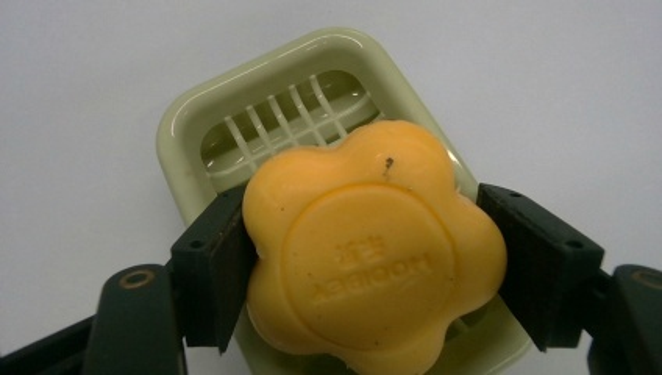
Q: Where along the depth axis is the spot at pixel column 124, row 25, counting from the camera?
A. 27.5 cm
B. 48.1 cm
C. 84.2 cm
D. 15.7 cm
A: D
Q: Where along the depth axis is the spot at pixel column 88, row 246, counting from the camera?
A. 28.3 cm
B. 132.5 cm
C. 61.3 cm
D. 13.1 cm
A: D
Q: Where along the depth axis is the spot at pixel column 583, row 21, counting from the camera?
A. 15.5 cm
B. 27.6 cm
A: A
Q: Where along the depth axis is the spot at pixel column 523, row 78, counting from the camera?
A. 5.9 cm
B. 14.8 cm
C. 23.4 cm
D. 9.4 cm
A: B
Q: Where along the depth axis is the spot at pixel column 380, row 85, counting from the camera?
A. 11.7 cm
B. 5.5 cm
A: A
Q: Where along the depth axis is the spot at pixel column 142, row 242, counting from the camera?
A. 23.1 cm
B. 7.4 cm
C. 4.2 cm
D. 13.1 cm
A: D
